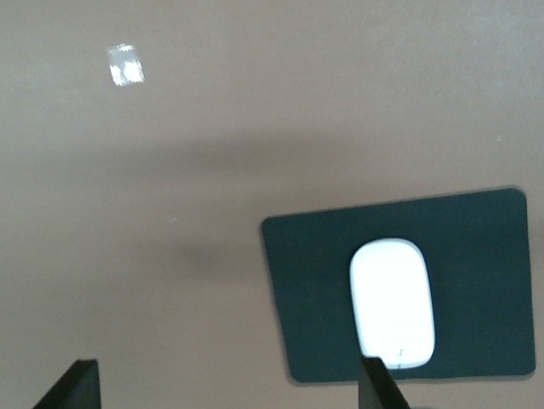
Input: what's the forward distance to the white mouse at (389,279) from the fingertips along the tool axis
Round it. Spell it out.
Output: nineteen centimetres
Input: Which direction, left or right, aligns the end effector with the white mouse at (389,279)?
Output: right
